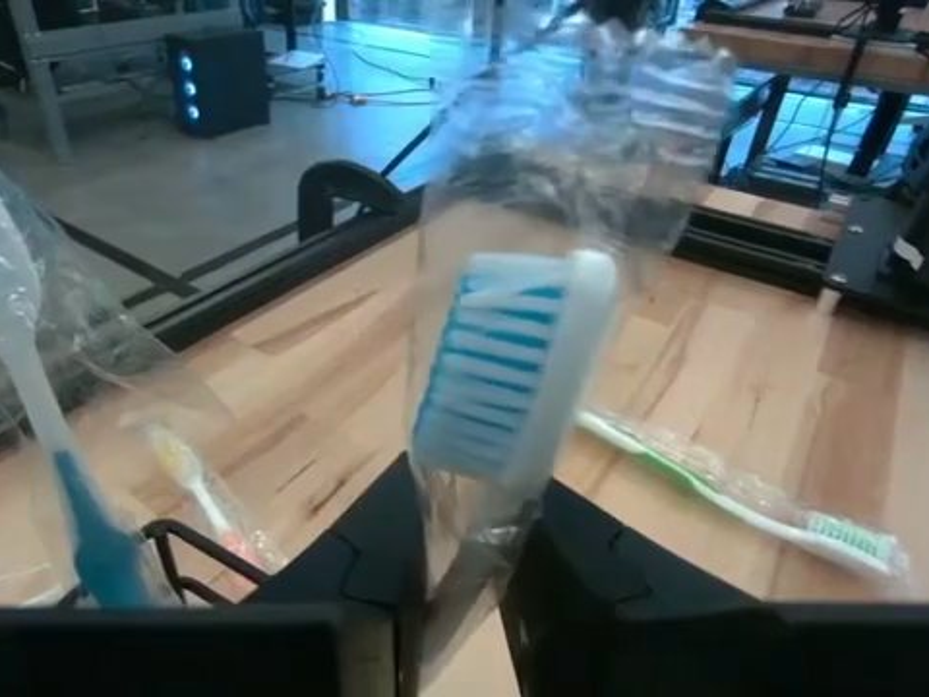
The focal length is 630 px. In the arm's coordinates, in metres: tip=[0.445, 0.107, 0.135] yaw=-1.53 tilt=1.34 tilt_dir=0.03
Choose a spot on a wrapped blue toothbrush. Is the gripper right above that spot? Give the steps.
Wrapped blue toothbrush: at (508, 378)
Spot straight below the gripper: below the image
Offset right in the image ≈ 0.001 m
Offset up in the image ≈ -0.020 m (measured in the arm's xy plane; from this camera angle, the point appears above the landing spot)
Image right, in the arm's axes = (cos(yaw), sin(yaw)) = (cos(-1.53), sin(-1.53)) = (0.041, -0.999)
Image up, in the arm's axes = (-sin(yaw), cos(yaw)) = (0.999, 0.041)
Move = offset right × image right + offset up × image up = 0.001 × (0.041, -0.999) + (-0.020) × (0.999, 0.041) = (-0.020, -0.002) m
Goal = tip + move = (0.445, 0.107) + (-0.020, -0.002) = (0.425, 0.105) m
Distance to move = √((-0.020)² + (-0.002)²) = 0.02010 m
Lined up (within 0.02 m)? 0.02010 ≥ 0.02, so no
